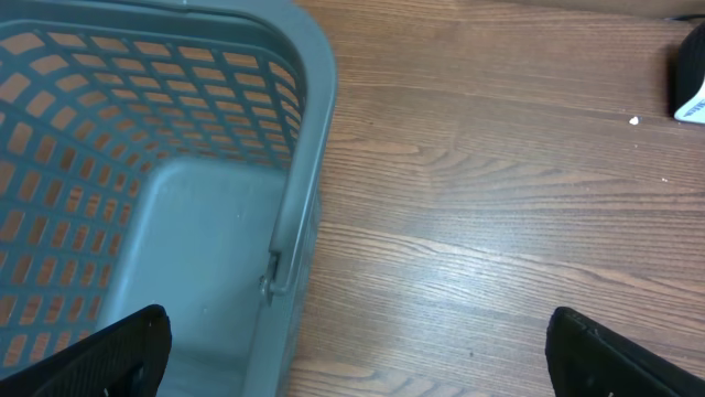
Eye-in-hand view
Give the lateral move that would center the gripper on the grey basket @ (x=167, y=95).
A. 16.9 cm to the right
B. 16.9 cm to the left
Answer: B
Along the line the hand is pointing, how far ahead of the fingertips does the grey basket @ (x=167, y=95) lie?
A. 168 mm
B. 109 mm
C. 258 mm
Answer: C
